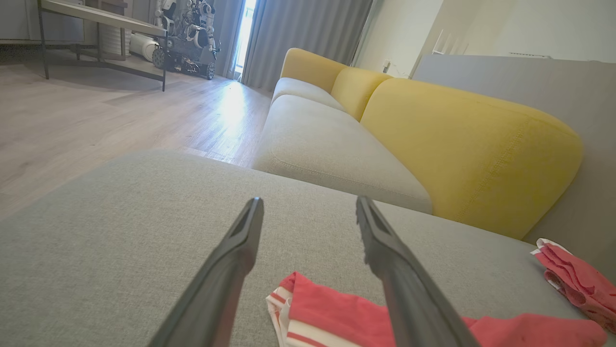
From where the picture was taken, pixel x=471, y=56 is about 121.9 cm away.
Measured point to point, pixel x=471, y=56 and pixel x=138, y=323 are 164.9 cm apart.
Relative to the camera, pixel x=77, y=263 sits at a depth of 19.7 cm.
